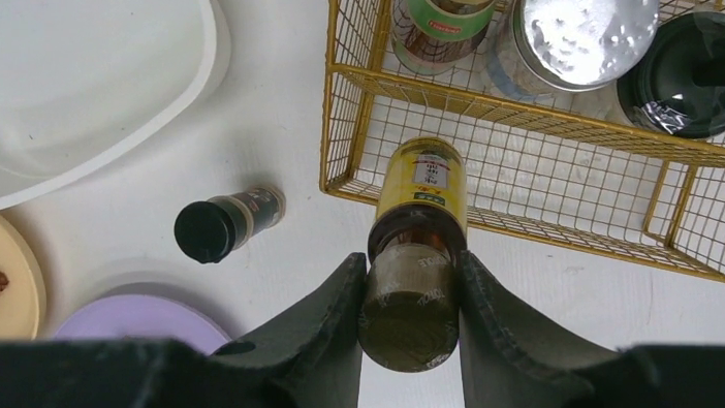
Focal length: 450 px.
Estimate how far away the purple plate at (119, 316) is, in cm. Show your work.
Actual size ≈ 13.0 cm
Edges: (75, 314), (220, 328)
Size in pixels = √((220 - 75)² + (328 - 314)²) = 146 px
Distance from the camera = focal length · actual size / size in pixels = 450 · 13.0 / 146 = 40.1 cm
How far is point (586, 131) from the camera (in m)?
0.26
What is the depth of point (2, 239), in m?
0.40
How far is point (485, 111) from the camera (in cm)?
27.1
